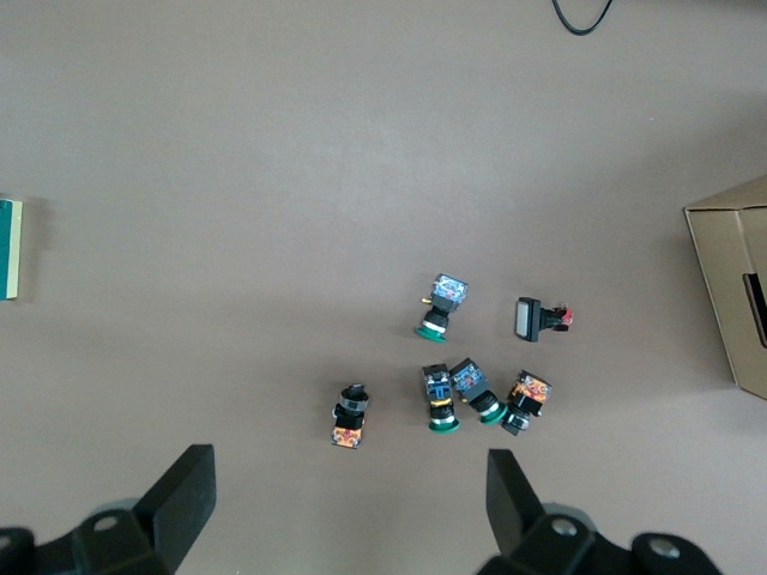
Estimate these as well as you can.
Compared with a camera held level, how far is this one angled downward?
Roughly 83°.

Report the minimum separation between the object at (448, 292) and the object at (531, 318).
Roughly 6.8 cm.

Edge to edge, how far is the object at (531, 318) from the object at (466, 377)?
Roughly 6.2 cm.

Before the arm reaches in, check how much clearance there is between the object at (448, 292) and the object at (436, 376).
Roughly 3.4 cm.

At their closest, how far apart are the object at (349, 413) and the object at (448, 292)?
Roughly 9.6 cm.

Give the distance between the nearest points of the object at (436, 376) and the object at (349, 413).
Roughly 7.1 cm.

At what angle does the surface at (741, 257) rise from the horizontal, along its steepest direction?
Roughly 86°.

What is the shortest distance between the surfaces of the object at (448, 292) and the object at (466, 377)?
Roughly 3.9 cm.

